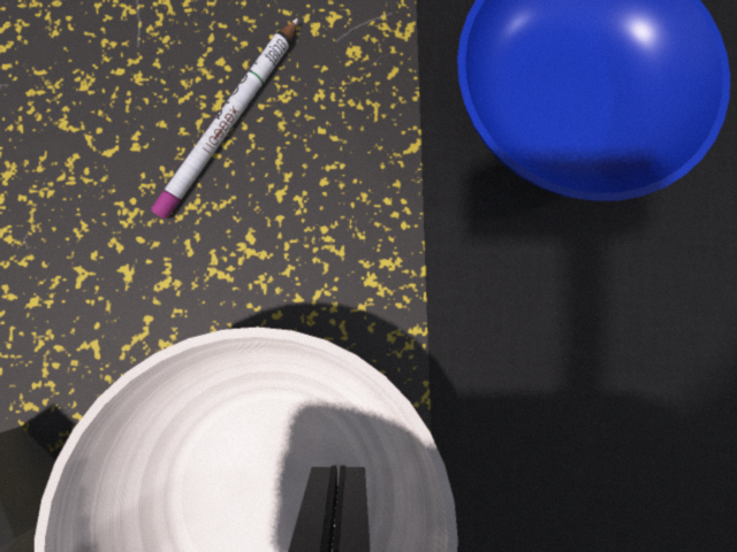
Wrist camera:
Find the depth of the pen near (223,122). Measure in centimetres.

approximately 15.5 centimeters

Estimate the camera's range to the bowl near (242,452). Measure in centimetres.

approximately 14.3 centimeters

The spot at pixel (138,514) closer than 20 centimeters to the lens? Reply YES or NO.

YES

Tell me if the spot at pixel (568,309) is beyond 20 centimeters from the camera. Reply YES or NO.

NO

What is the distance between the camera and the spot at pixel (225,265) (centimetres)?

approximately 15.5 centimeters

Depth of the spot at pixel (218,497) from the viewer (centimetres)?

approximately 14.1 centimeters

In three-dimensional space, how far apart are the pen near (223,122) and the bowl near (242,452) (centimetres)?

approximately 13.5 centimeters

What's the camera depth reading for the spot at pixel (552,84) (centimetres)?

approximately 16.2 centimeters

